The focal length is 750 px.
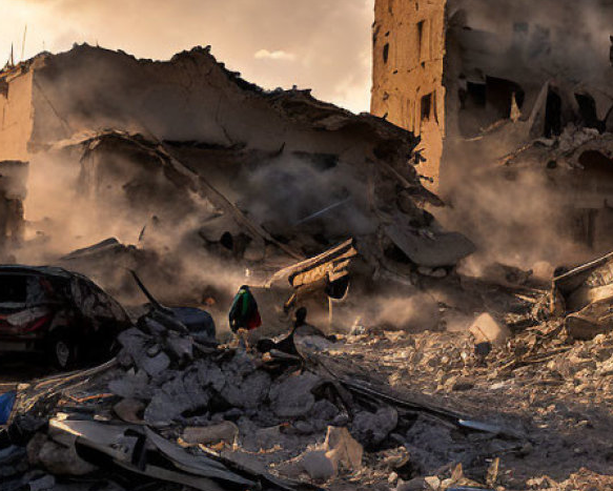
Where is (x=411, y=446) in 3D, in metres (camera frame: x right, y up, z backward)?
(1.01, -1.93, -7.11)

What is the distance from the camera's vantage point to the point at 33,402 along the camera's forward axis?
25.6ft

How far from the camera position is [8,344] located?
33.5 feet

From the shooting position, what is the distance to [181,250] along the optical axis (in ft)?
59.9

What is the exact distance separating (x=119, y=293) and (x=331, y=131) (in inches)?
307

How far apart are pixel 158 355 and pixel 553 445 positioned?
4.51m

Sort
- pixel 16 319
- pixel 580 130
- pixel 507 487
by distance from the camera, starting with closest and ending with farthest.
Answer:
1. pixel 507 487
2. pixel 16 319
3. pixel 580 130

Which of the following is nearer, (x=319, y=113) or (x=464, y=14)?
(x=319, y=113)

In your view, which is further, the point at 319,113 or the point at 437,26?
the point at 437,26

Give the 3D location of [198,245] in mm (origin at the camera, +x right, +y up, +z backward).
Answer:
(-2606, -13, -18392)

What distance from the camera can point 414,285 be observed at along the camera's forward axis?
1942 cm

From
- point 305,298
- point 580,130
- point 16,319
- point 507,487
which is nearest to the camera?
point 507,487

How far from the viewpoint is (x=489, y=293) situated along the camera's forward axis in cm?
2103

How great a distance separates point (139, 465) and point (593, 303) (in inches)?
353

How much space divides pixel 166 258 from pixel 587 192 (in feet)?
60.4

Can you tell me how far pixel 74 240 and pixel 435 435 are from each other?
1298 cm

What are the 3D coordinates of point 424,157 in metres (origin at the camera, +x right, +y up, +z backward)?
(4.63, 3.45, -29.56)

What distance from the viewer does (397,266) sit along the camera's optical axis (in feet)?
65.4

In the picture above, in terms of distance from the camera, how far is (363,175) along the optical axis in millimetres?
21456

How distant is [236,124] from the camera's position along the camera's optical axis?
67.1ft

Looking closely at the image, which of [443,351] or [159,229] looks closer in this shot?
[443,351]

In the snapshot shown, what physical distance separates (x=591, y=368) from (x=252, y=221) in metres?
10.7

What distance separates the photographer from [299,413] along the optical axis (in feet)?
25.5
